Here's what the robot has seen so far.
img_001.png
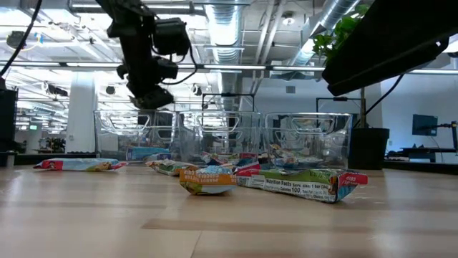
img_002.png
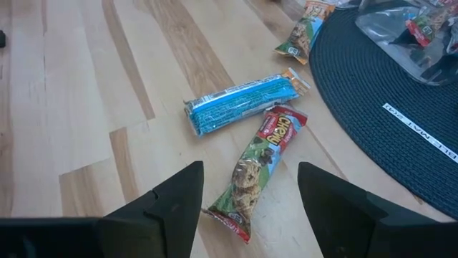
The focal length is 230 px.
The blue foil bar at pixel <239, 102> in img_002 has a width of 0.031 m.
